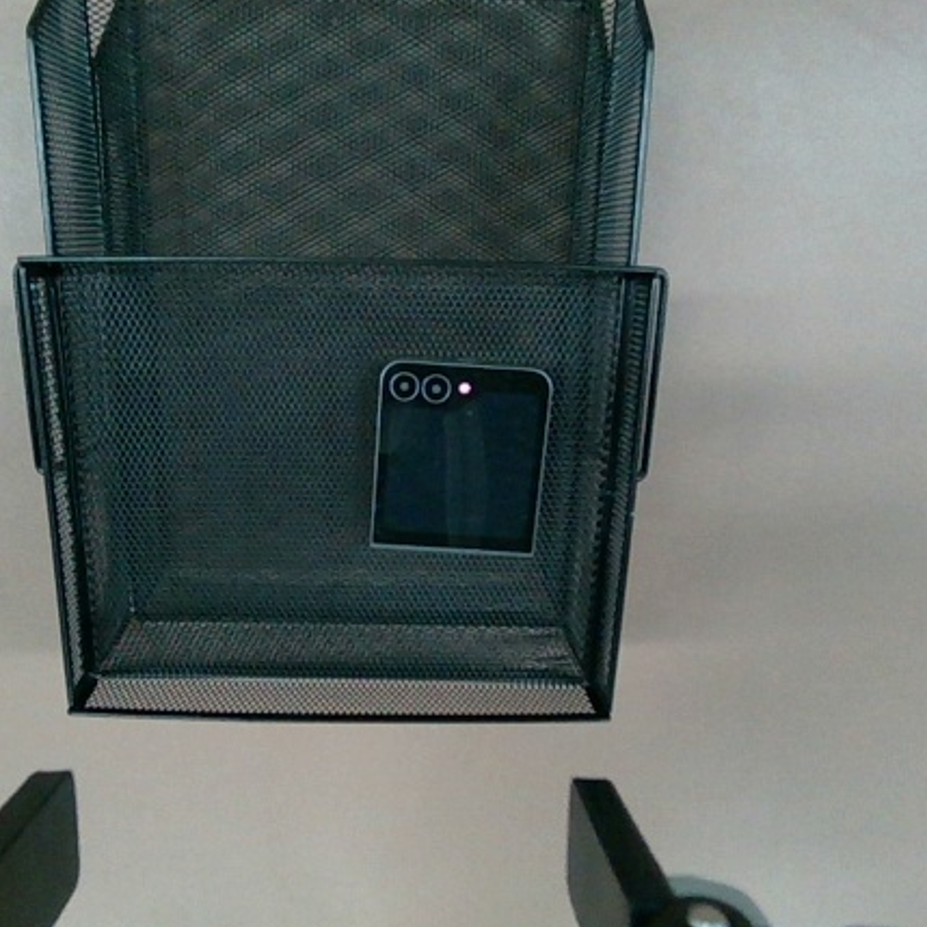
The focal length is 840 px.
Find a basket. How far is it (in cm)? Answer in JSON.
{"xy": [195, 582], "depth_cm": 50.3}
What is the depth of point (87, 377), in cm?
36.3
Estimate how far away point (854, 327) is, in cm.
48.0
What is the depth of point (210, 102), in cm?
44.2
